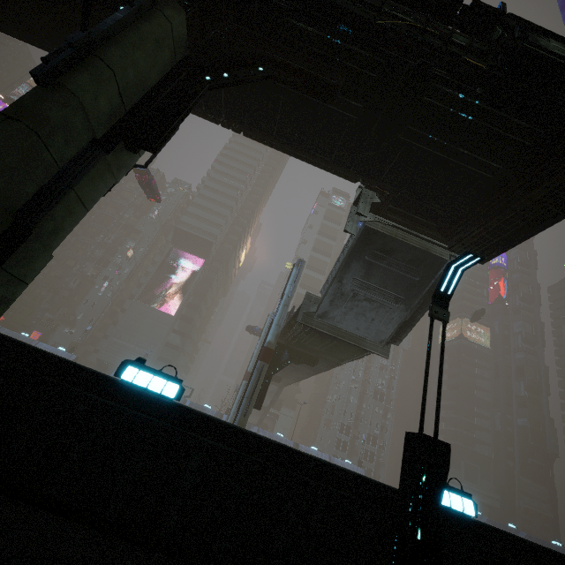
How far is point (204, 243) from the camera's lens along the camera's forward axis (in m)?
63.4

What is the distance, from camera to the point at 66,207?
521cm

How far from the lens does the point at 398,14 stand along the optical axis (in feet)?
22.2

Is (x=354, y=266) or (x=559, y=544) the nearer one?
(x=354, y=266)

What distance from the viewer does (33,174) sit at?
4.36 metres

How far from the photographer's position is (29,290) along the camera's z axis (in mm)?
53781

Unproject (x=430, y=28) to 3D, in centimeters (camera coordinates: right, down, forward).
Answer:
(356, -611, 680)

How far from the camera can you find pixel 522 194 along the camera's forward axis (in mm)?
8445

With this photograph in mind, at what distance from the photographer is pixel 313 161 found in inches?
417

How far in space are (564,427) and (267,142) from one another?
4073 inches

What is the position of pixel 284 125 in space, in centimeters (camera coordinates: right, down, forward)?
(8, -541, 976)

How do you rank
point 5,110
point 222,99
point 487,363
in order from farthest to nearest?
point 487,363
point 222,99
point 5,110

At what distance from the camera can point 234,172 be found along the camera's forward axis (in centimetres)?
7256

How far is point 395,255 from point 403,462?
9698 mm

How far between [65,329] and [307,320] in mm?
58163

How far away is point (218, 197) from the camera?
225ft

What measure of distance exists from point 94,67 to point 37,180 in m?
2.14

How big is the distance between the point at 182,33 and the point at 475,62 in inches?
274

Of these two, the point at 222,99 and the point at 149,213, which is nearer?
the point at 222,99

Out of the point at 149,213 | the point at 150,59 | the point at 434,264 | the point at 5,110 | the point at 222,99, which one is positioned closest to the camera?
the point at 5,110

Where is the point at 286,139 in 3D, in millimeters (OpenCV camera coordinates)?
(143, -5149, 10203)

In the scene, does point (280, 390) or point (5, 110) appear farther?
point (280, 390)

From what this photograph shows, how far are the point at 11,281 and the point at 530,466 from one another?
87943 millimetres
